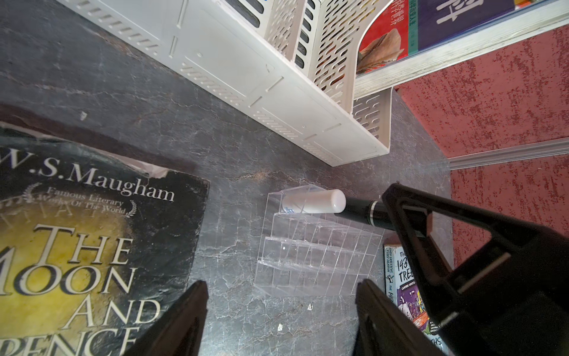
Operator: In which horizontal direction in the image should the gripper be moved to line up with the white lipstick @ (314, 202)?
Robot: right
Operator: Going sideways, which direction moves the gripper away from the black lipstick @ (359, 212): right or left?
Robot: left
Operator: Please indicate whether the black book @ (77, 234) is to the right or left of the gripper jaws in the image.
Robot: left
Operator: Does a 100 mm forward stroke of the gripper carry the fingertips past the black lipstick @ (359, 212)? (yes/no)
Robot: yes
